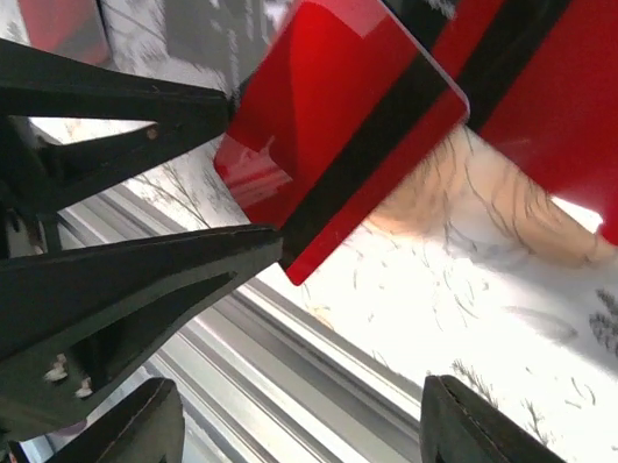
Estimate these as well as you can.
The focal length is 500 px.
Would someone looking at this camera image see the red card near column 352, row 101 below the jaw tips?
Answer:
Nope.
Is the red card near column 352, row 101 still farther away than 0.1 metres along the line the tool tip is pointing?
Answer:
Nope
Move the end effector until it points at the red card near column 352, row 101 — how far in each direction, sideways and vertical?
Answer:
I'd say 0.010 metres to the right and 0.046 metres up.
